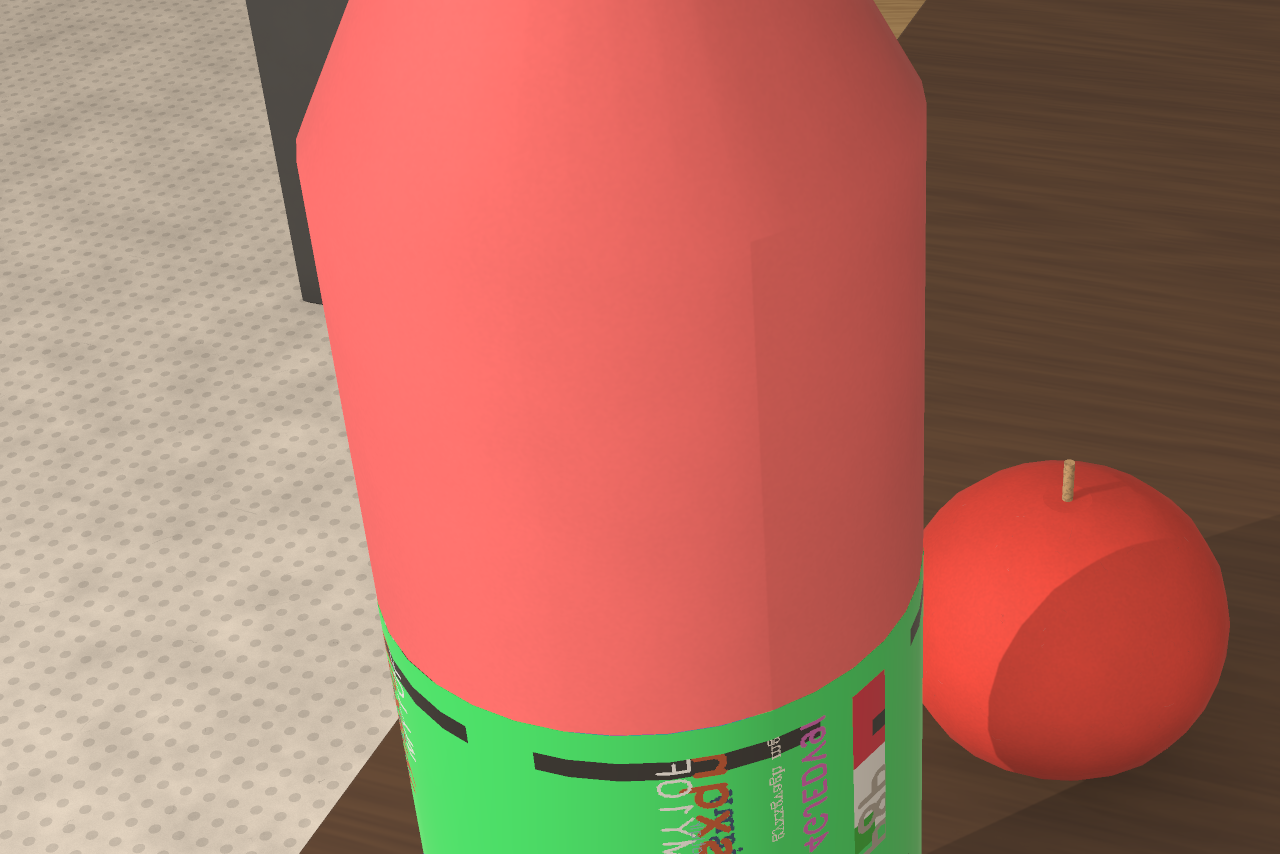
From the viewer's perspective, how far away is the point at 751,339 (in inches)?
10.21

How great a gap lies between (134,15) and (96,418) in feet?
3.210

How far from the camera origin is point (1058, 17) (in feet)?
2.850

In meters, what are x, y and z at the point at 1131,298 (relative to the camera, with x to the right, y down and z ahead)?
(0.163, -0.043, 0.677)

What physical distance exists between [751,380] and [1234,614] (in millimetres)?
318

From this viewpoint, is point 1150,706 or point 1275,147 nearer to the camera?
point 1150,706

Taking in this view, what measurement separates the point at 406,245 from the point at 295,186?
5.637 ft

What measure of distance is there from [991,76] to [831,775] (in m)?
0.563

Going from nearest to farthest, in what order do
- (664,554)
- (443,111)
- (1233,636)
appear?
(443,111), (664,554), (1233,636)

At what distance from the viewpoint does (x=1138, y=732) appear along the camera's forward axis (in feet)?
1.511

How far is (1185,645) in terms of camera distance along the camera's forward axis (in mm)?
457

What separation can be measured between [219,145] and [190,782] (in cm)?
105.5

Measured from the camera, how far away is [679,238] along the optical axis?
24.9cm

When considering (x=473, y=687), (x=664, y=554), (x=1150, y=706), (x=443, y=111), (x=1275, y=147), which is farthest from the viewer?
(x=1275, y=147)

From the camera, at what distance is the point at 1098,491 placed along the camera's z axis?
47.2 centimetres

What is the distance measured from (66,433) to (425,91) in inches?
65.92

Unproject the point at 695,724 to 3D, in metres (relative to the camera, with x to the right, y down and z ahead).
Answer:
(0.008, 0.043, 0.292)

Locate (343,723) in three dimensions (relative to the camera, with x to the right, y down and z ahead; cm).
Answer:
(-21.8, 21.8, 150.2)

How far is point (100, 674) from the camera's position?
5.144 ft

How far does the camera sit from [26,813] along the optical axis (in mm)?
1447

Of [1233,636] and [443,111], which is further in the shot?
[1233,636]

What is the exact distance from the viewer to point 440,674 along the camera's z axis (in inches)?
11.93

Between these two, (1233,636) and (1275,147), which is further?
(1275,147)
